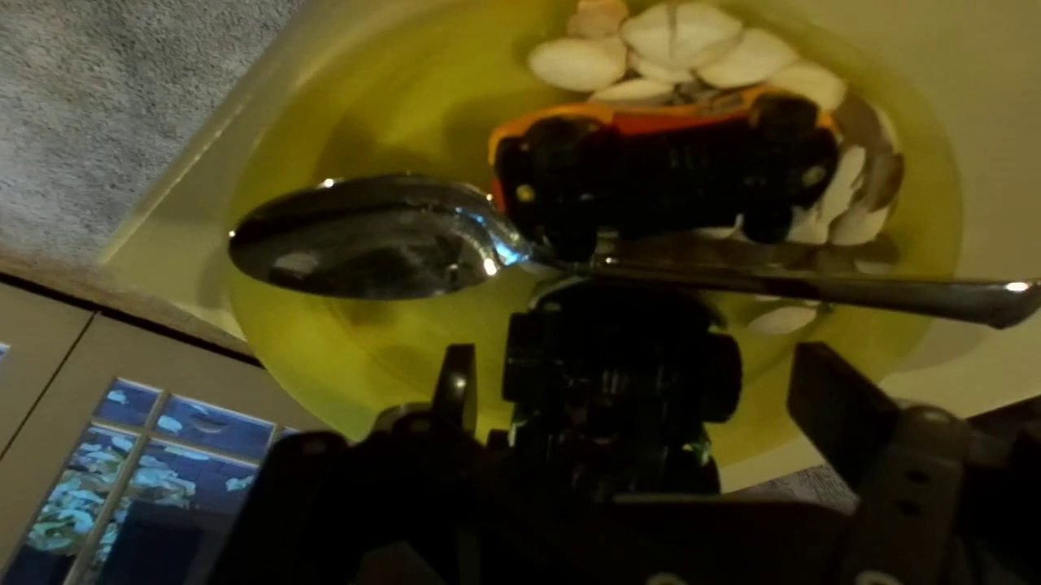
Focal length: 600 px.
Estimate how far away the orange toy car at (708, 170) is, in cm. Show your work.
Physical size ≈ 7.1 cm
Opposite edges: (493, 190), (838, 158)
Apparent size = √((838 - 493)² + (190 - 158)²) = 346 px
Depth = focal length × physical size / apparent size = 600 × 7.1 / 346 = 12.3 cm
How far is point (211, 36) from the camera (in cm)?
129.9
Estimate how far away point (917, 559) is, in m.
0.073
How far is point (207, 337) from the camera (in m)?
2.071
